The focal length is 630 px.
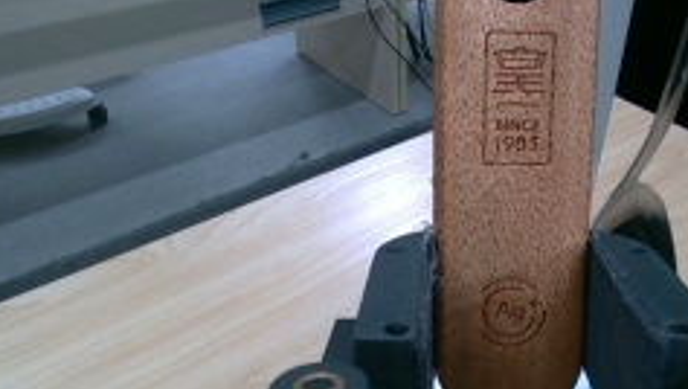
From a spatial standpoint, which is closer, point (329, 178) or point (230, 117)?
point (329, 178)

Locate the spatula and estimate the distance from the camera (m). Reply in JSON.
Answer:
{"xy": [518, 164], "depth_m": 0.093}

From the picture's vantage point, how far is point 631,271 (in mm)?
84

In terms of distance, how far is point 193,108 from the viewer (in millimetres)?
1941

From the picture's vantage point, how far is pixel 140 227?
1511mm

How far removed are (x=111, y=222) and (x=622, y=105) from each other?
1.212 meters

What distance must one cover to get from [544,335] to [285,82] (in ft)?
6.517

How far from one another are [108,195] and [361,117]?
0.685 meters

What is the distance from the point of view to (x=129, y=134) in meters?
1.841

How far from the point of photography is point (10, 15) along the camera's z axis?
1286 millimetres

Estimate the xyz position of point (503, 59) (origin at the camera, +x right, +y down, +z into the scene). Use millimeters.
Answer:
(24, -20, 94)

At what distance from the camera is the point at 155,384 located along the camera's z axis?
410 mm

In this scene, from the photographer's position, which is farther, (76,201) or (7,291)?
(76,201)

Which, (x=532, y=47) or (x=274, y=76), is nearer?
(x=532, y=47)

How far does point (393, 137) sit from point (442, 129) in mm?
1657

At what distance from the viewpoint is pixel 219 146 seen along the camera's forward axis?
1760 millimetres

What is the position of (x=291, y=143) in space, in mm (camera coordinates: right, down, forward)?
(-132, -134, 1755)

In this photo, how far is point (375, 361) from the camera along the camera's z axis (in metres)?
0.072
